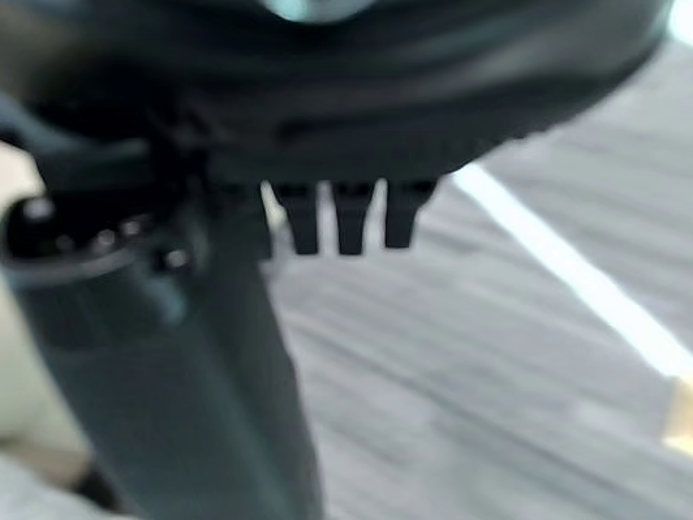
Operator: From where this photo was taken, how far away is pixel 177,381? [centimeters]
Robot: 7.5 cm
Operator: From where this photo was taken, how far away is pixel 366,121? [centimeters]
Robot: 5.5 cm
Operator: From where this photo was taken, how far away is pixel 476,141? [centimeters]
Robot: 6.1 cm
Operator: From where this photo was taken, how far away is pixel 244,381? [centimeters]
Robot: 8.2 cm
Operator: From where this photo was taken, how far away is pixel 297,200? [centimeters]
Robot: 9.9 cm
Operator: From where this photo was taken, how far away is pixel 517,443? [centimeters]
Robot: 52.2 cm
